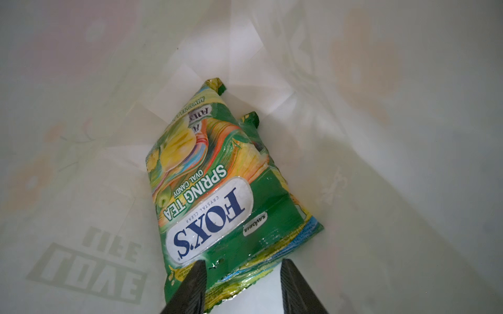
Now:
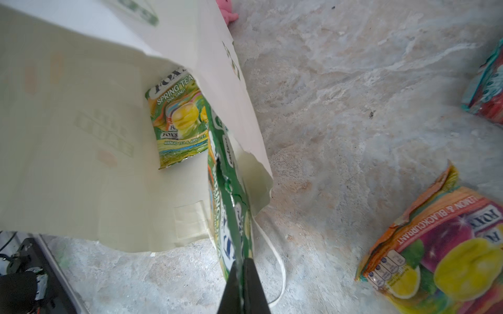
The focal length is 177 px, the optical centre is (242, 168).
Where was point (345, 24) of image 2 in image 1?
out of view
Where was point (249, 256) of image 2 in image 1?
moved
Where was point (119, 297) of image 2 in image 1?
out of view
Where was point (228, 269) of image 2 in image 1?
moved
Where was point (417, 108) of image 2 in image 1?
out of view
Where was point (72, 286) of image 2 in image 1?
out of view
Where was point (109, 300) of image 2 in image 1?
out of view
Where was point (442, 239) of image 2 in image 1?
out of view
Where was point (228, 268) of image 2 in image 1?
moved
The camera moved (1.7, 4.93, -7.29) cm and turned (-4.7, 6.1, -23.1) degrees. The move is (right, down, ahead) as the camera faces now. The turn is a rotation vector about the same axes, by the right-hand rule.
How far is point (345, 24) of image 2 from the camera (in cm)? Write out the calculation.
Same point in image 1: out of view, so can't triangulate
Depth ≈ 25.9 cm
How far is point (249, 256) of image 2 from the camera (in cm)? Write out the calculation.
Same point in image 1: it moved, so can't triangulate
Depth ≈ 9.9 cm
